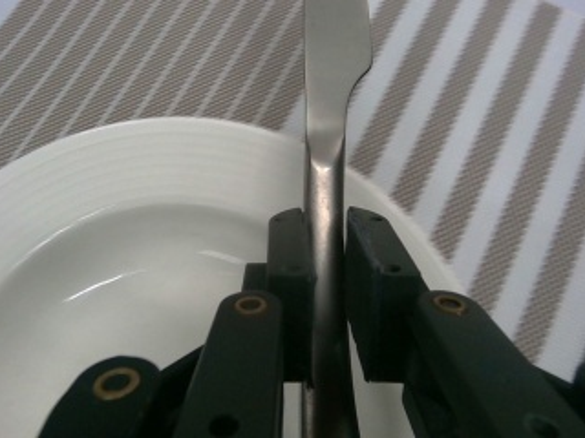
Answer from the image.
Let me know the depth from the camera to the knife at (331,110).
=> 0.101 m.
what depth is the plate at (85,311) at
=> 0.152 m.
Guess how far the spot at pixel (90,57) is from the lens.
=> 0.189 m.
